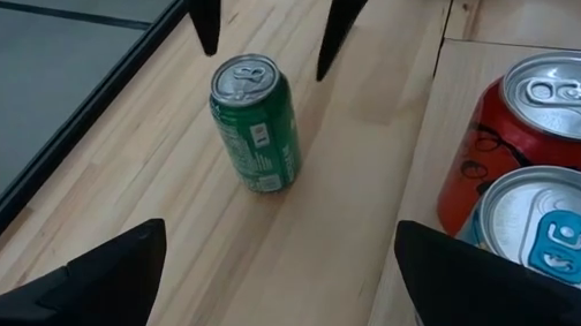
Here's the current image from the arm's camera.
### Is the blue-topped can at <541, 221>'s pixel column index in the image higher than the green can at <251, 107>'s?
yes

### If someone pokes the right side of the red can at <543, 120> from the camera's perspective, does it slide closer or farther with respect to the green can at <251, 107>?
closer

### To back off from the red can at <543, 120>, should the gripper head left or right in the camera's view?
left

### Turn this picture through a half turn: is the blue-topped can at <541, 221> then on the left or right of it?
left

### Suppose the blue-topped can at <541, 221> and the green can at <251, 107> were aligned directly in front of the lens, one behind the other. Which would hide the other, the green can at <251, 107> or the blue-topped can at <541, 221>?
the blue-topped can

